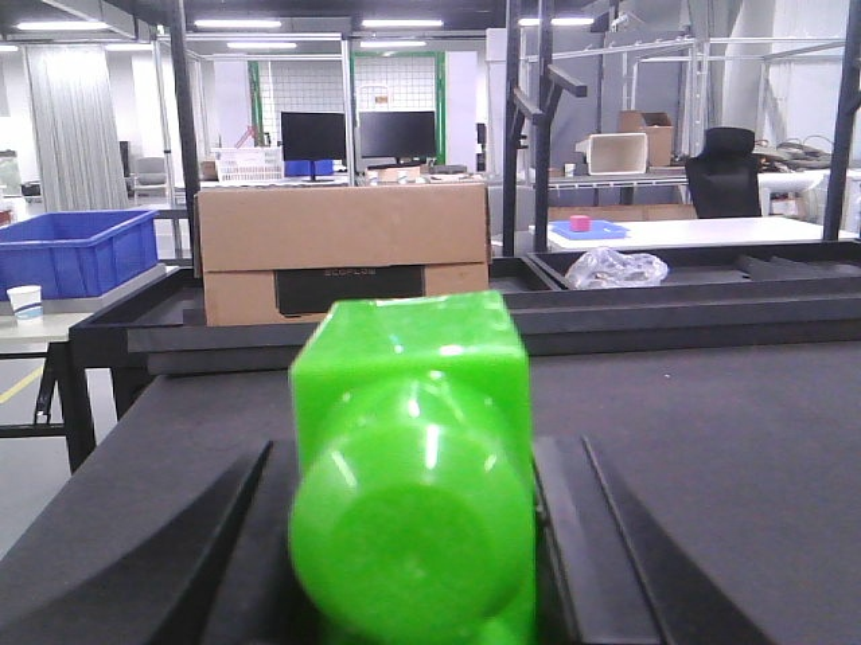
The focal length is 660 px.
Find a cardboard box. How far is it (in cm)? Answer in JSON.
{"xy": [345, 249], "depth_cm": 104.3}
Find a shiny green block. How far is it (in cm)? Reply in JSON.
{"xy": [410, 403], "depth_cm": 8.4}
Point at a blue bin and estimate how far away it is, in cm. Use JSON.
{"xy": [82, 249], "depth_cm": 151.3}
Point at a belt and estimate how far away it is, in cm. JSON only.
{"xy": [752, 444], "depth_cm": 78.5}
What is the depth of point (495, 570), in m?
0.077
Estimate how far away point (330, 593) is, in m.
0.077
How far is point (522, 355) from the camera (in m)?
0.093
